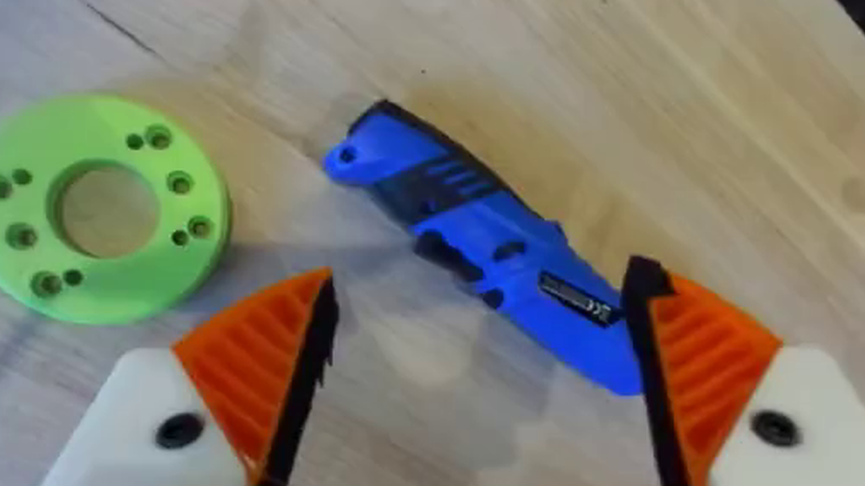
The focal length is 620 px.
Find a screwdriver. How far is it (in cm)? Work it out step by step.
Pixel: (481, 244)
Endpoints: (470, 288), (533, 212)
Size in the image = sqrt((533 - 470)^2 + (288 - 212)^2) = 99 px
Actual size: about 4.7 cm
Depth = focal length * actual size / size in the image = 620 * 4.7 / 99 = 29.4 cm
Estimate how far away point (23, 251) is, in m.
0.23
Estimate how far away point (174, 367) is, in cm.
13.1
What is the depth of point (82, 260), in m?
0.24
